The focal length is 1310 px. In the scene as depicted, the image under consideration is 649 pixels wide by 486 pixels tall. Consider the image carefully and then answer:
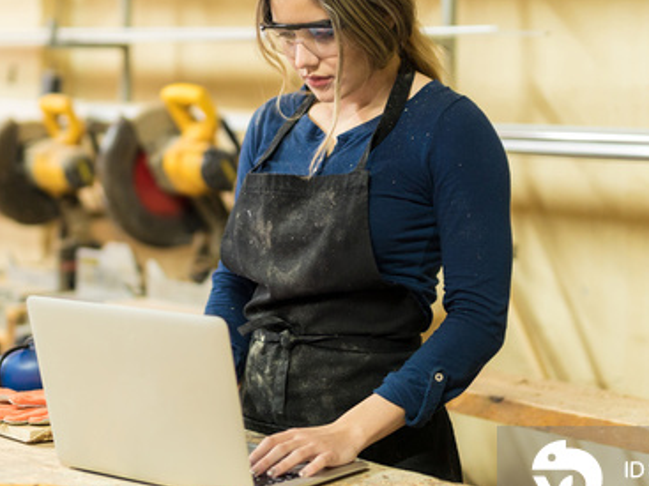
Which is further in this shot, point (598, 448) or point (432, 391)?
point (598, 448)

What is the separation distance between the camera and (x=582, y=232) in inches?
120

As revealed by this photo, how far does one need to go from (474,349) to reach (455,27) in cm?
140

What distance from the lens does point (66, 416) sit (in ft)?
5.10

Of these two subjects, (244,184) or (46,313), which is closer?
(46,313)

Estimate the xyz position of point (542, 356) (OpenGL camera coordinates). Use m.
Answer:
(0.51, -0.27, -3.15)

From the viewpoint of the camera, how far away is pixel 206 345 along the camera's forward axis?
1.38 meters

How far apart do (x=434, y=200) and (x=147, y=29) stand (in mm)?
2329

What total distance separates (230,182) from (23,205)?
0.85m

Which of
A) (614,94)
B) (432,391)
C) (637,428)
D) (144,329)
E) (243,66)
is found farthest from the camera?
(243,66)

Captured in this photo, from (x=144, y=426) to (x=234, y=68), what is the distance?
2.46 m

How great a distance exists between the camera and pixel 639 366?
2973mm

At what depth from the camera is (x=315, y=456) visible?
1609mm

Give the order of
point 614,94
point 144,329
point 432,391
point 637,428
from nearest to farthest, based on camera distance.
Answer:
point 144,329 < point 432,391 < point 637,428 < point 614,94

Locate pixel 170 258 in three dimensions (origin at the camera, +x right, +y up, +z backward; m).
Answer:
(-0.46, -0.05, -3.86)

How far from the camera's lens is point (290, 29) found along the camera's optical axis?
180 cm

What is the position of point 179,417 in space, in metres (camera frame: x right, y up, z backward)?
(-0.16, -0.19, -1.44)

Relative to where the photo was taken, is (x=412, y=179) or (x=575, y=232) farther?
(x=575, y=232)

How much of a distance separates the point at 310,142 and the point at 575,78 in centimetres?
123

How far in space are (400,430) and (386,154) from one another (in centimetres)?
39

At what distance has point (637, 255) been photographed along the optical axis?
2.94 metres

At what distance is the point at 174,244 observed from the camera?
11.6ft

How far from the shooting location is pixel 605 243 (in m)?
3.00
